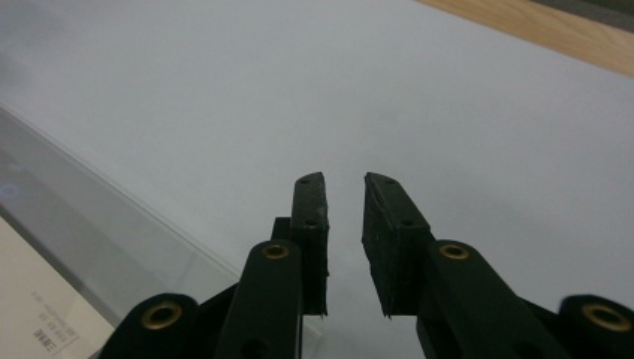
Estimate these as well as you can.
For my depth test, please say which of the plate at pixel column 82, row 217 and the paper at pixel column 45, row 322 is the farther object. the plate
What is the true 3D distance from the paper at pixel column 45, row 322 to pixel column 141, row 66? approx. 6.8 in
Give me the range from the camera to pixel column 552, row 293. approx. 6.3 in
